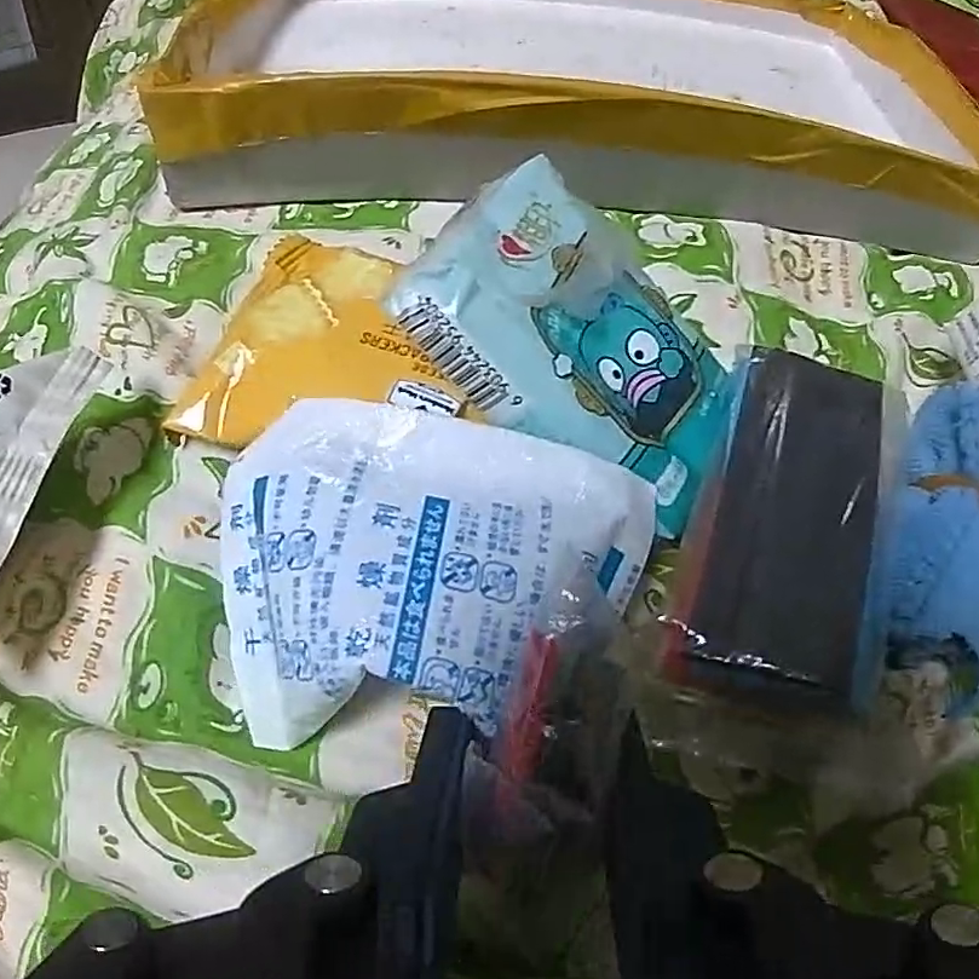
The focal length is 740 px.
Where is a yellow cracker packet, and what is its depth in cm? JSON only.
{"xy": [307, 351], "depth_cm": 14.7}
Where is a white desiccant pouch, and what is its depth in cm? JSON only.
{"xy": [404, 557], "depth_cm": 11.5}
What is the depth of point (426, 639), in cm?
11.0
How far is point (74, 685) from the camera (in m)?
0.13
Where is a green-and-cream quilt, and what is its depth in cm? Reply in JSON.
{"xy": [78, 762], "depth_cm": 11.2}
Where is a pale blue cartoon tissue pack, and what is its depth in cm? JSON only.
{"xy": [574, 327], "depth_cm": 14.8}
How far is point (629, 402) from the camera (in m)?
0.15
